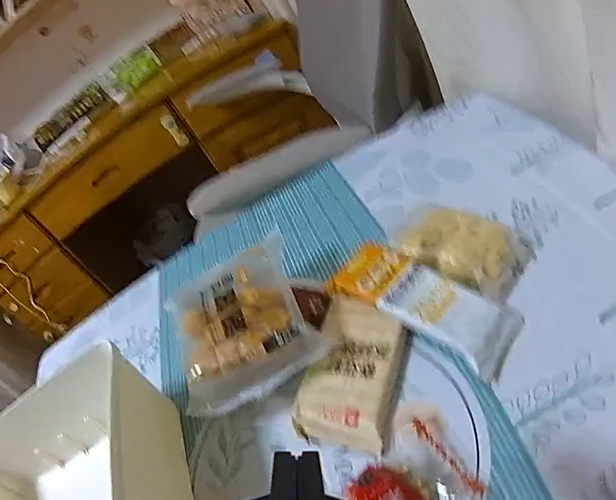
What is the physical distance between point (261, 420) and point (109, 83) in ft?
4.381

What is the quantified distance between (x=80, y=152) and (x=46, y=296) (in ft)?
1.577

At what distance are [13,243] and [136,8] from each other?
875 mm

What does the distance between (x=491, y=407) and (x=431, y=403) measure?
37mm

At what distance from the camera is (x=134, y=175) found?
3.492 ft

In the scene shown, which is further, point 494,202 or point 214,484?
point 494,202

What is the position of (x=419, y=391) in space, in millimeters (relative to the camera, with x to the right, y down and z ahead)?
(69, 84, 247)

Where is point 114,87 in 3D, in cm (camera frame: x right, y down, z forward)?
(-59.6, -55.2, 122.7)

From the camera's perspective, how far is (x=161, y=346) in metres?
0.383

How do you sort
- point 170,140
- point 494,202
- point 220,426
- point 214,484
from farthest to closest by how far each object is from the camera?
point 170,140
point 494,202
point 220,426
point 214,484

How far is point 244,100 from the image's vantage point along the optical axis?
1.037m

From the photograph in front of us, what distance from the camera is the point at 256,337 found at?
0.265m

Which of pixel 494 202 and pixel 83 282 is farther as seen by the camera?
pixel 83 282

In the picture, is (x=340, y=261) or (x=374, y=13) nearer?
(x=340, y=261)

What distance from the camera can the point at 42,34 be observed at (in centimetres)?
118.1

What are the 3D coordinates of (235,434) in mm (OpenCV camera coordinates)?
(-51, 127, 279)

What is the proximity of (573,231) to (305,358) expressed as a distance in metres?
0.221

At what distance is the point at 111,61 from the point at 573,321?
1.556 meters

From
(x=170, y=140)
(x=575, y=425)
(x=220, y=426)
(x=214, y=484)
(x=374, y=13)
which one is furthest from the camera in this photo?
(x=170, y=140)

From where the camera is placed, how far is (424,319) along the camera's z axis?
250mm

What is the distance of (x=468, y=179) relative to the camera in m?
0.370

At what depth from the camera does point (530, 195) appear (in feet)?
1.069

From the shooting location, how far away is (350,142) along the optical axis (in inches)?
19.41
